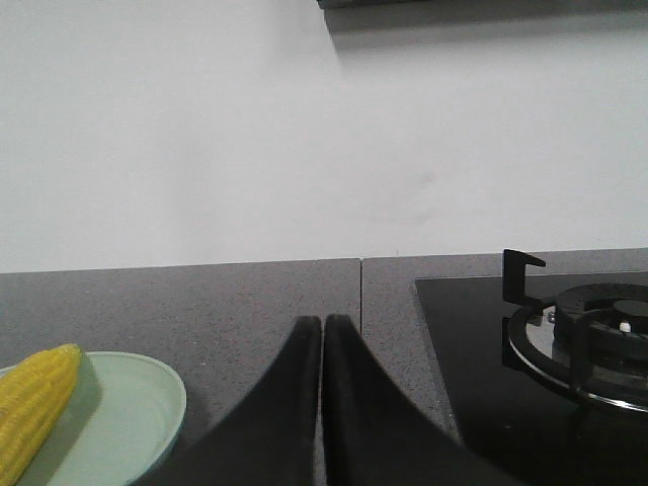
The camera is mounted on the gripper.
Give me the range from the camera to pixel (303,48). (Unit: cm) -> 61.1
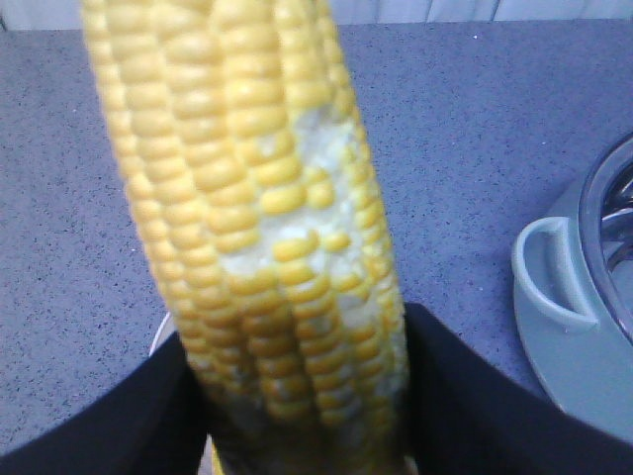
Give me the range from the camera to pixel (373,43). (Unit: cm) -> 58.0
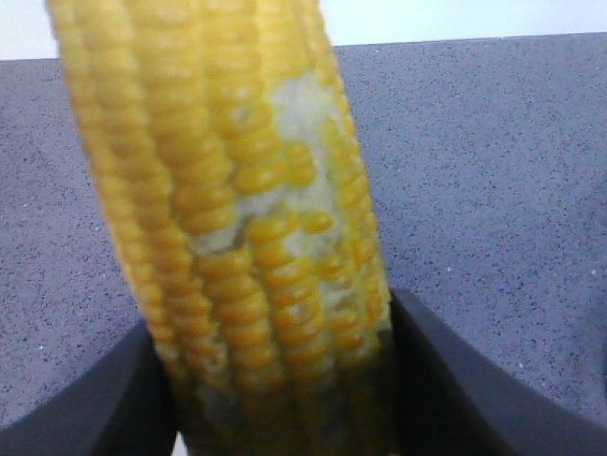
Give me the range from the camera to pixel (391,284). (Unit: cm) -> 41.8
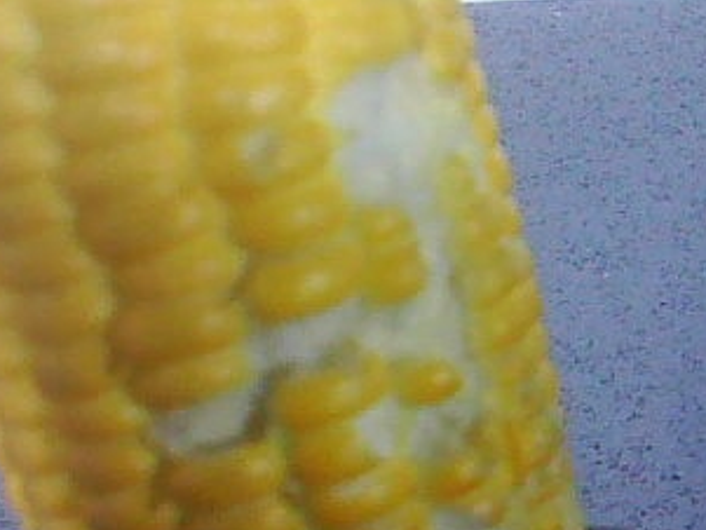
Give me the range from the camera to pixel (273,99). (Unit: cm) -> 7.6
